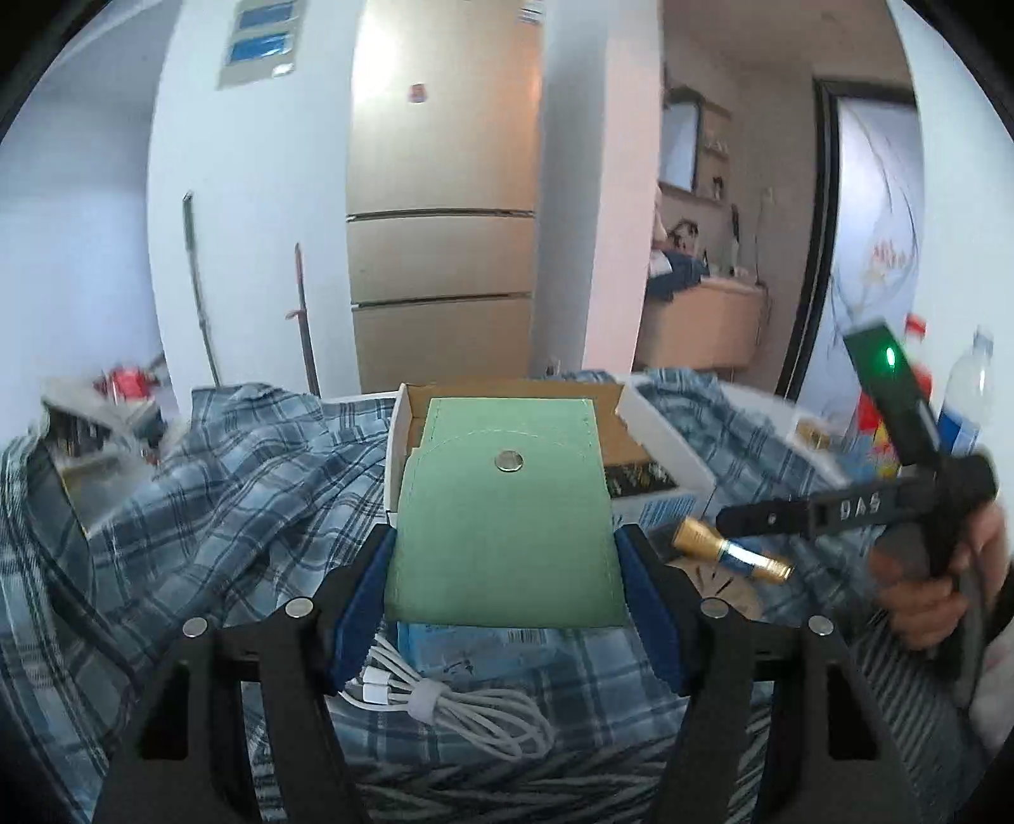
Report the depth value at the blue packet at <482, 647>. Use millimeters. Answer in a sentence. In this image, the depth of the blue packet at <482, 647> is roughly 168 mm.
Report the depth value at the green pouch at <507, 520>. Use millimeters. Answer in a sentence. In this image, the depth of the green pouch at <507, 520> is roughly 117 mm.
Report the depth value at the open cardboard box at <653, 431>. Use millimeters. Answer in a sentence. In this image, the depth of the open cardboard box at <653, 431> is roughly 362 mm.
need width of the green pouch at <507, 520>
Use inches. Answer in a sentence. To fit around the green pouch at <507, 520>, the fingers should spread 2.7 in.
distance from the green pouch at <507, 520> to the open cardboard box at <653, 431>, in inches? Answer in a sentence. The actual distance between the green pouch at <507, 520> and the open cardboard box at <653, 431> is close to 11.2 in.
